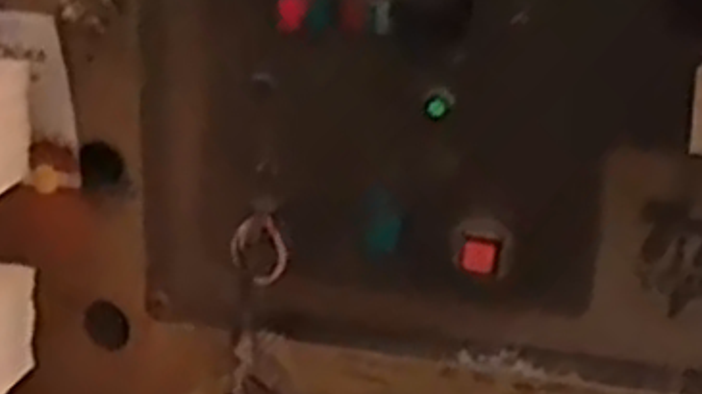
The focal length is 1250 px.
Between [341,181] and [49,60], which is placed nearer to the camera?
[341,181]

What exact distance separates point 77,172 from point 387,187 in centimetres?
19.2

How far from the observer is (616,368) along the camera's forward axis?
568 millimetres

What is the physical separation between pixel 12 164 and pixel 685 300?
337 mm

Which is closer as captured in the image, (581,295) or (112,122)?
(581,295)

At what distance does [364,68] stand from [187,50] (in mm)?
86

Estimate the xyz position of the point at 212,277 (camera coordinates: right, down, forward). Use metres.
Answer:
(-0.068, 0.040, 0.613)

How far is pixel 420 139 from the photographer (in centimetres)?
57.3

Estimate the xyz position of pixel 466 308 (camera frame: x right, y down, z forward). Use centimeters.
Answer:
(5.3, 5.2, 58.1)

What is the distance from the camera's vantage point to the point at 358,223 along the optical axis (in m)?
0.587

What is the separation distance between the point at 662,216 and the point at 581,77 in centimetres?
6.9

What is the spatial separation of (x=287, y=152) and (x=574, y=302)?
0.149m

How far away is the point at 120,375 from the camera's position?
0.715m

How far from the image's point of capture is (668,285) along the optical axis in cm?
54.9

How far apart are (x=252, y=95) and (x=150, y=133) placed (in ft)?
0.196

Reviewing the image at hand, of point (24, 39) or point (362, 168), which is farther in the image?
point (24, 39)

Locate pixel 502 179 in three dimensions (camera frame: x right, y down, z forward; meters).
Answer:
(0.068, -0.008, 0.566)

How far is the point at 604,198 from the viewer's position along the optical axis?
543mm

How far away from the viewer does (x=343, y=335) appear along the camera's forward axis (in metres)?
0.601

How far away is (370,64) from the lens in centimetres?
57.2

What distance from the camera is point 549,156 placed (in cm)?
55.7
